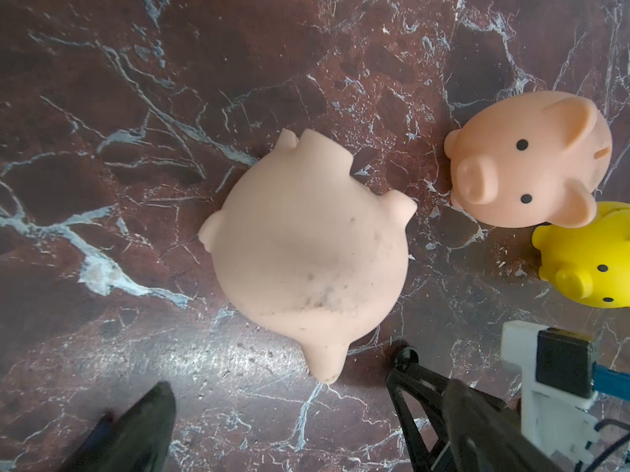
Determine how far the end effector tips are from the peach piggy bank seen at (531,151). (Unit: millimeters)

216 mm

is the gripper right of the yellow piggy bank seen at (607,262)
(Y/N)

N

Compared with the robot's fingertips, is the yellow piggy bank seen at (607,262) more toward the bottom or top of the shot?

top

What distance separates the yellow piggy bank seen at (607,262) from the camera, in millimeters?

283 mm

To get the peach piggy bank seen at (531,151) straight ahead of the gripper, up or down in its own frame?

up

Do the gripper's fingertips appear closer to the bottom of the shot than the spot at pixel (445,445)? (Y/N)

N

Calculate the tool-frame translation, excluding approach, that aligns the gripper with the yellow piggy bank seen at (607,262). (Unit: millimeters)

right 299 mm and down 66 mm

